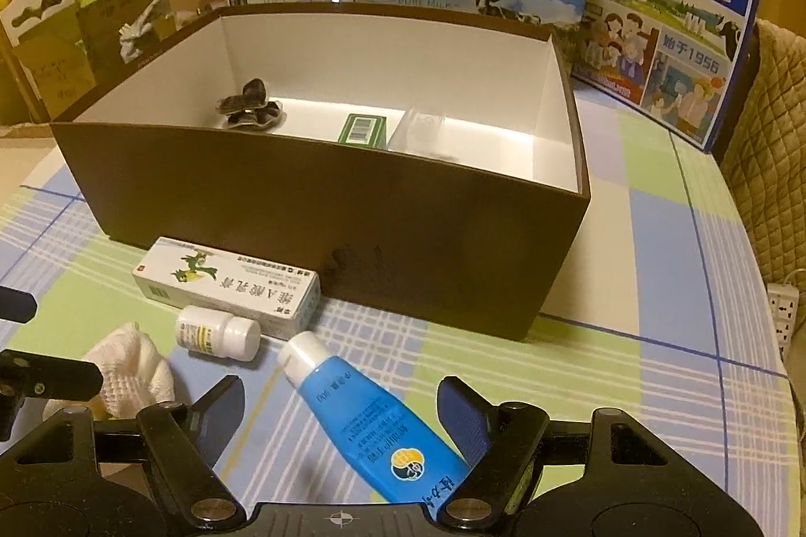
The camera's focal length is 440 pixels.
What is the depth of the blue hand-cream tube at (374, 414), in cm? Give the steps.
Real size ≈ 4.0 cm
Edges: (340, 451), (393, 395)
Size in the image = √((393 − 340)² + (451 − 395)²) = 77 px
Distance from the camera = focal length × real size ÷ size in the image = 440 × 4.0 ÷ 77 = 22.9 cm
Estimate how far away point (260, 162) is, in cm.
21.3
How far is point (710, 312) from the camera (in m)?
0.249
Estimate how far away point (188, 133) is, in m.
0.214
